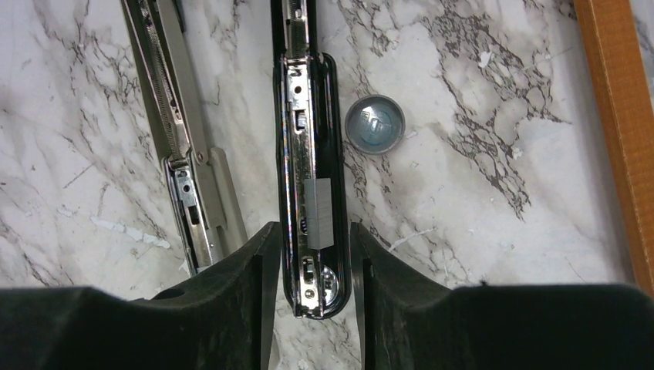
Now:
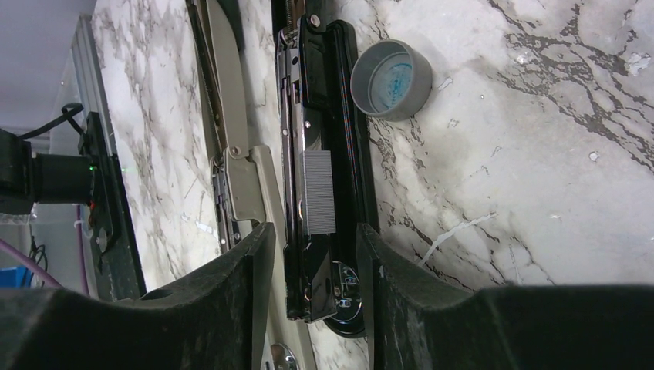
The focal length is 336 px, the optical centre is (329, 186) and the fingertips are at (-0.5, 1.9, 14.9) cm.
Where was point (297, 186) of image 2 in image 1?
[297, 205]
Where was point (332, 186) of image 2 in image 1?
[331, 209]
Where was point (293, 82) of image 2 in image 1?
[295, 110]
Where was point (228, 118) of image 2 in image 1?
[190, 117]
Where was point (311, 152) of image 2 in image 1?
[318, 180]
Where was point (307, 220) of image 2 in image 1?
[315, 235]
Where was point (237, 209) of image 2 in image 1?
[208, 216]
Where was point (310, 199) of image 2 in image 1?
[319, 220]
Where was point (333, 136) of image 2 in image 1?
[321, 160]
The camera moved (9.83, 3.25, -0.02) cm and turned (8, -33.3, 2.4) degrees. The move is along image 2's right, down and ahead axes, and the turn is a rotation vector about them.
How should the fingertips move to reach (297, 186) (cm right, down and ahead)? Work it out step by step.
Match in image 1: (297, 205)
Lens distortion: small
Corrected for the turn = (297, 205) rotated by (-8, 33.3, -2.4) degrees = (511, 257)
Shift in x = 511 - 297 = 214 px
Pixels from centre = 511 - 329 = 182 px
Depth = (focal length * move right - pixels from centre * move ahead) / shift = (336 * 9.83 - 182 * (-0.02)) / 214 = (3302.88 - (-3.64)) / 214 = 3306.52 / 214 = 15.5 cm
Right of the camera = (x - centre x) * depth / focal length = (297 - 329) * 15.5 / 336 = -1.5 cm
Down from the camera = (y - centre y) * depth / focal length = (186 - 186) * 15.5 / 336 = 0.0 cm
Offset = (right, down, depth) - fingertips = (-1.5, 0.0, 15.5) - (-0.5, 1.9, 14.9) = (-1.0, -1.9, 0.6) cm
Would the fingertips close on that exact spot? no
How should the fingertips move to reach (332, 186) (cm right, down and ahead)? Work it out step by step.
Match in image 1: (331, 209)
Lens distortion: small
Corrected for the turn = (331, 209) rotated by (-8, 33.3, -2.4) degrees = (558, 263)
Shift in x = 558 - 332 = 226 px
Pixels from centre = 558 - 329 = 229 px
Depth = (focal length * move right - pixels from centre * move ahead) / shift = (336 * 9.83 - 229 * (-0.02)) / 226 = (3302.88 - (-4.58)) / 226 = 3307.46 / 226 = 14.6 cm
Right of the camera = (x - centre x) * depth / focal length = (332 - 329) * 14.6 / 336 = 0.1 cm
Down from the camera = (y - centre y) * depth / focal length = (186 - 186) * 14.6 / 336 = 0.0 cm
Offset = (right, down, depth) - fingertips = (0.1, 0.0, 14.6) - (-0.5, 1.9, 14.9) = (0.6, -1.9, -0.3) cm
Would the fingertips close on that exact spot? maybe
